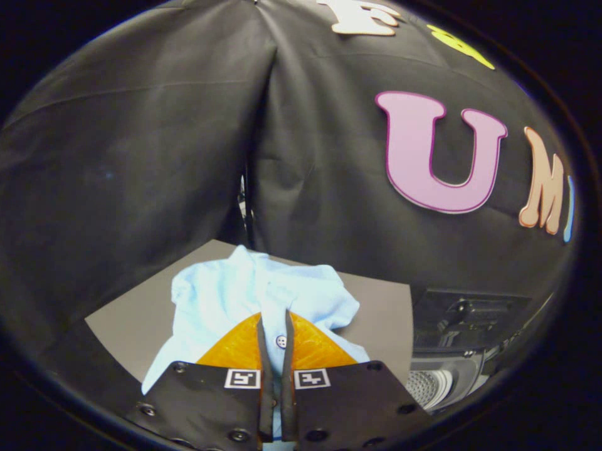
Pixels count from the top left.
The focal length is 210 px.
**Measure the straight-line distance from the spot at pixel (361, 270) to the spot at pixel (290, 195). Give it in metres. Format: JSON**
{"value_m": 0.315}

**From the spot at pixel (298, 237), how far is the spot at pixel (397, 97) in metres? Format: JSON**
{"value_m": 0.495}

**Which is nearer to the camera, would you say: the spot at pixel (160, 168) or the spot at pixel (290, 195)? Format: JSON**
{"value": "spot at pixel (160, 168)"}

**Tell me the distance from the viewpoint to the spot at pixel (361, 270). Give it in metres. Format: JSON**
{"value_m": 0.564}

